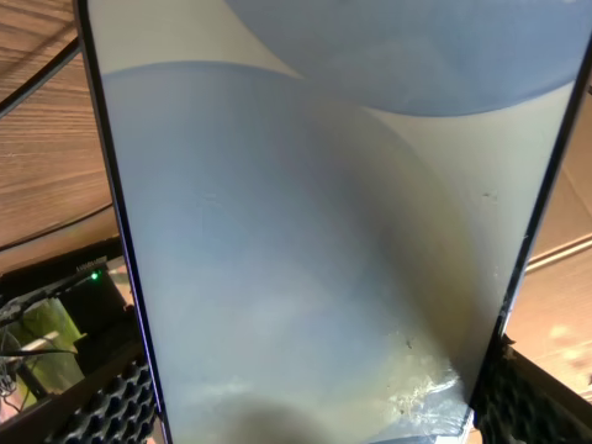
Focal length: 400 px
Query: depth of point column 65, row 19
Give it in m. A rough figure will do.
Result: approx. 0.16 m
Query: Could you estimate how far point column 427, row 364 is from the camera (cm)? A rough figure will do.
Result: approx. 9 cm
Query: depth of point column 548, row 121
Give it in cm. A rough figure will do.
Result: approx. 6 cm
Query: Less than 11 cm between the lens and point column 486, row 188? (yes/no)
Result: yes
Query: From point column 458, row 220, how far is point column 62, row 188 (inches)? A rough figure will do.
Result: approx. 12 in
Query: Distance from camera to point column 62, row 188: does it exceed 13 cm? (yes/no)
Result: yes
